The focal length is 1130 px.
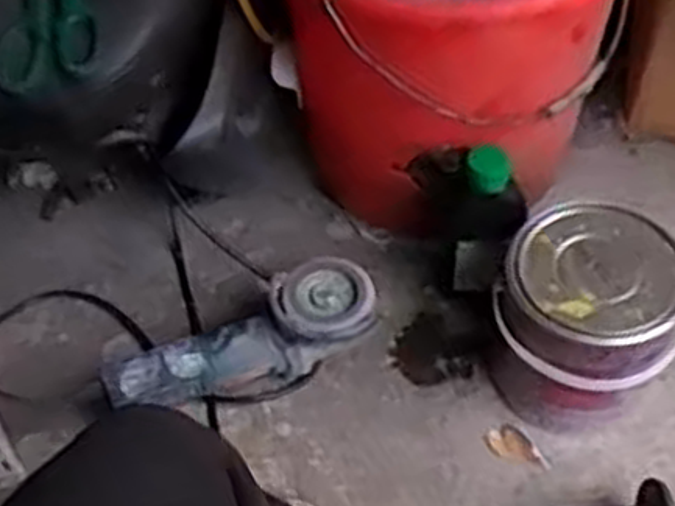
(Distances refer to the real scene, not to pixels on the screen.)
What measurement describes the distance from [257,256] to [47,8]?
1.316 feet

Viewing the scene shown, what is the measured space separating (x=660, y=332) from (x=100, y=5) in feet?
2.024

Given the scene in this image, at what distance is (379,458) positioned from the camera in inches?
44.84

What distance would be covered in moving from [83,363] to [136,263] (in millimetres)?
150

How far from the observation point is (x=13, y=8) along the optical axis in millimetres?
1186

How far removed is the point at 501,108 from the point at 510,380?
0.915 feet

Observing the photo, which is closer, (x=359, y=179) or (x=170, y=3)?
(x=170, y=3)

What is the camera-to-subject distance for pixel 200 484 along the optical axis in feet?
1.904

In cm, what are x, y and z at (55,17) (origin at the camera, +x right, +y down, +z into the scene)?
(-28.2, -23.7, 111.9)

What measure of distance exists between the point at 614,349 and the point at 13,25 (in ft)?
2.209

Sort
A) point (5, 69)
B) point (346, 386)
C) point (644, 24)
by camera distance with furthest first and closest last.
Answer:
point (644, 24) > point (346, 386) > point (5, 69)

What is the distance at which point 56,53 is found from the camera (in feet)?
3.567

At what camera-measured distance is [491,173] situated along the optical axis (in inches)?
45.08

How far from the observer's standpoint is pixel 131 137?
4.324ft

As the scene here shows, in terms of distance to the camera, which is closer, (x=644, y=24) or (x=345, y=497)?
(x=345, y=497)

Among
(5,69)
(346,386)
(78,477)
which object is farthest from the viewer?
(346,386)

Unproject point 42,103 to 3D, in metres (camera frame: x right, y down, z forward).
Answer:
(-0.293, -0.150, 1.110)

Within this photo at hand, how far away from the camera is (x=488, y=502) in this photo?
3.620ft

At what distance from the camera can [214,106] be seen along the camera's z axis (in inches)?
47.05

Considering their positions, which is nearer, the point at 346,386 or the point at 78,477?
the point at 78,477

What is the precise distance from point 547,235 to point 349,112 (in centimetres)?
24.2

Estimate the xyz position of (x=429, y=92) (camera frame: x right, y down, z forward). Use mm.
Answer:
(89, -157, 1138)

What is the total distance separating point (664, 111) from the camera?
139.7 centimetres
